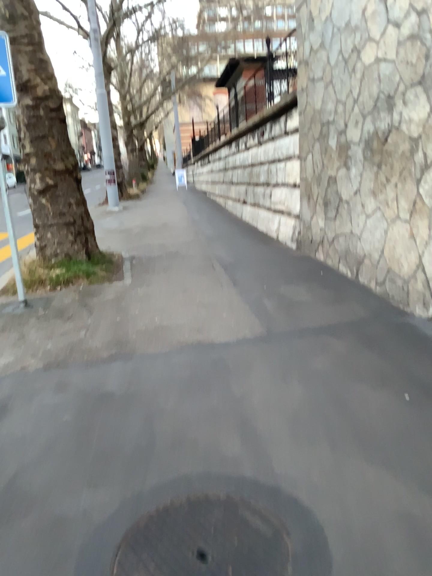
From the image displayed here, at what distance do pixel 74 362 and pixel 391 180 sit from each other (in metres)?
3.22

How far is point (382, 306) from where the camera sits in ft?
15.0

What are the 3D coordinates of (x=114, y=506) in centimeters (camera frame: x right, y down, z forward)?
(-46, 103, 216)

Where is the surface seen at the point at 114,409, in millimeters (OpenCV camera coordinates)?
(-648, 827, 3055)

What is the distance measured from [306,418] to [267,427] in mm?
238

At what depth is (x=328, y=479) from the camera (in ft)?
7.29

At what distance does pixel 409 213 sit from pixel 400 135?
0.69 meters

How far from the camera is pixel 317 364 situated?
345 centimetres

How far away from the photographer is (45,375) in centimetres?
371

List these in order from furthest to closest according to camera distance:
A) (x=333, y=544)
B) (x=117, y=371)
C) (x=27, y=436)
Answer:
(x=117, y=371) → (x=27, y=436) → (x=333, y=544)

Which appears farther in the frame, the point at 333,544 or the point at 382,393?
the point at 382,393

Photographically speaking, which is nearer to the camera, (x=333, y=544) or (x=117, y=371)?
(x=333, y=544)

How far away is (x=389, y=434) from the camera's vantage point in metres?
2.54

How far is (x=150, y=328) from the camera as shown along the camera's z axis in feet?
15.0

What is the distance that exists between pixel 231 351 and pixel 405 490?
76.3 inches

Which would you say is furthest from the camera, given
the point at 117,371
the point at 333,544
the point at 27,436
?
the point at 117,371

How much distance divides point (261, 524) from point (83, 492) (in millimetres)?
877

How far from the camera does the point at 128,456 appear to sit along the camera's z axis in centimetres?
254

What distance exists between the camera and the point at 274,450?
248cm

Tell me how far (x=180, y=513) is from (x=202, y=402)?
99 centimetres

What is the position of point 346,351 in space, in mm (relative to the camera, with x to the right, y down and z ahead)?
(1015, 535, 3646)

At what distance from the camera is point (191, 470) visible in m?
2.38
